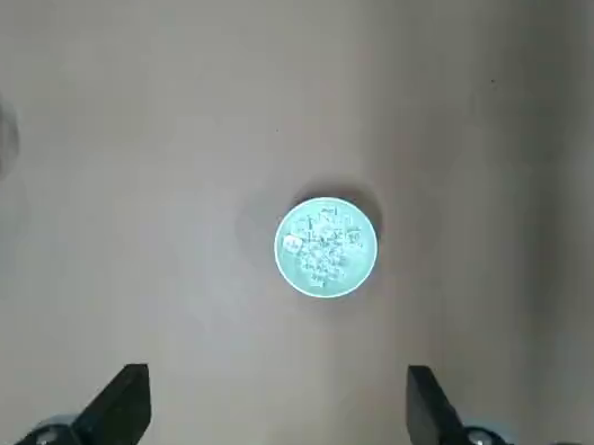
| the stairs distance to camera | Stairs not found |
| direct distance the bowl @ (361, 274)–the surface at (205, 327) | 0.247 metres |
